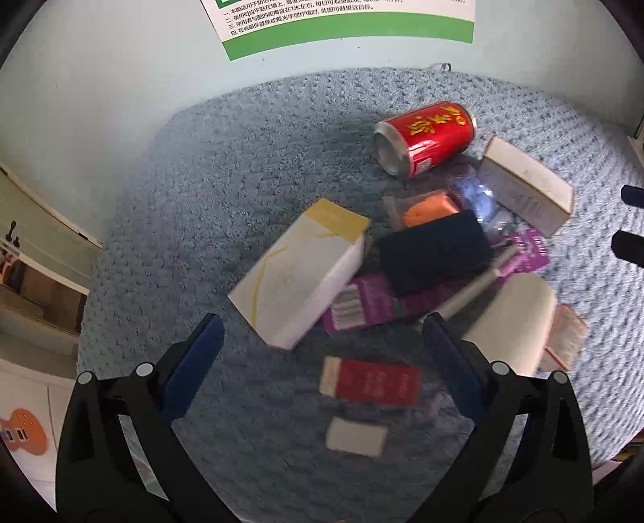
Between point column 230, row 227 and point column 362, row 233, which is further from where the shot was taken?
point column 230, row 227
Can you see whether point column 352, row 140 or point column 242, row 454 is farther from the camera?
point column 352, row 140
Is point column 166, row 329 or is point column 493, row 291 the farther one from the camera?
point column 166, row 329
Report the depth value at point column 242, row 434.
about 17.1 cm
